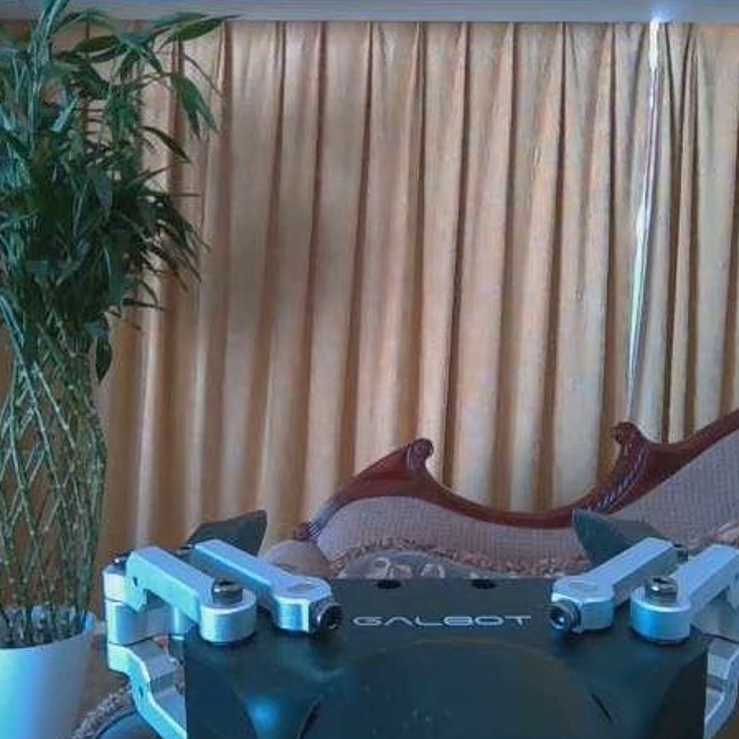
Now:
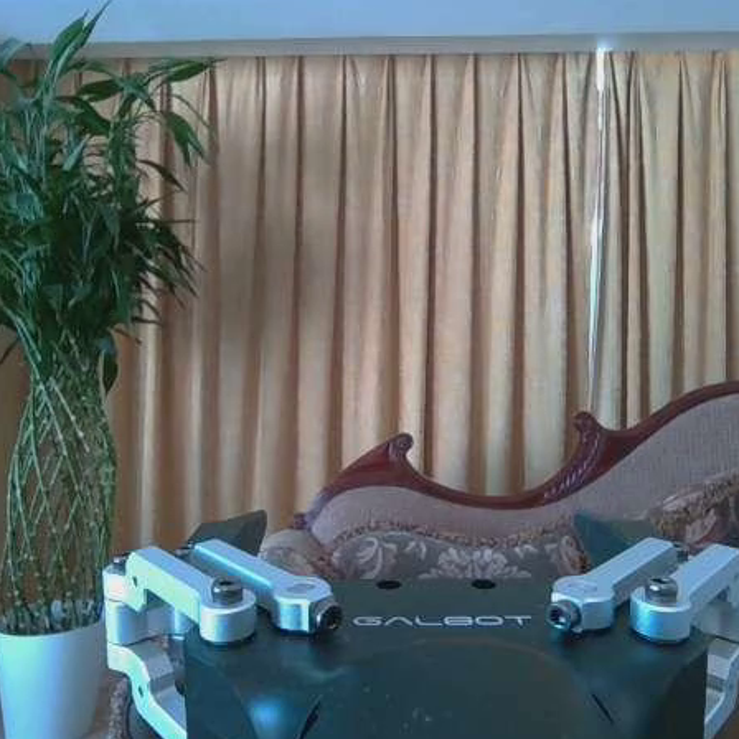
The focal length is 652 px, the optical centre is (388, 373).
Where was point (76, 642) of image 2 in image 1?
[52, 657]
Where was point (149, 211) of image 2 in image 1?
[149, 183]
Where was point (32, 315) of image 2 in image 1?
[16, 294]
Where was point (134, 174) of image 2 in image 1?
[134, 141]
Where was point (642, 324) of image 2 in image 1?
[690, 325]
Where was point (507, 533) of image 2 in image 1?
[536, 558]
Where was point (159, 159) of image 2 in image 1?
[167, 129]
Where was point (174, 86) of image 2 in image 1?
[186, 49]
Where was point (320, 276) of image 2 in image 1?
[338, 262]
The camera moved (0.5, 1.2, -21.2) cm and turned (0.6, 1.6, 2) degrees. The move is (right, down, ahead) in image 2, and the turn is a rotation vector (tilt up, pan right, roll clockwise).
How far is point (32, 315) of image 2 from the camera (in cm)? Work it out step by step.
Same point in image 1: (16, 294)
Lens distortion: small
Corrected for the turn = (16, 294) rotated by (-0.6, -1.6, -2) degrees = (-11, 313)
Shift in x = -11 - 32 = -43 px
Pixels from centre = -11 - 388 = -399 px
Depth = (focal length * move right - pixels from centre * move ahead) / shift = (652 * 0.5 - (-399) * (-21.2)) / (-43) = (326 - 8458.8) / (-43) = -8132.8 / (-43) = 189.1 cm
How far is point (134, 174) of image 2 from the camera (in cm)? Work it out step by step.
Same point in image 1: (134, 141)
Lens distortion: small
Corrected for the turn = (134, 141) rotated by (-0.6, -1.6, -2) degrees = (106, 155)
Shift in x = 106 - 134 = -28 px
Pixels from centre = 106 - 388 = -282 px
Depth = (focal length * move right - pixels from centre * move ahead) / shift = (652 * 0.5 - (-282) * (-21.2)) / (-28) = (326 - 5978.4) / (-28) = -5652.4 / (-28) = 201.9 cm
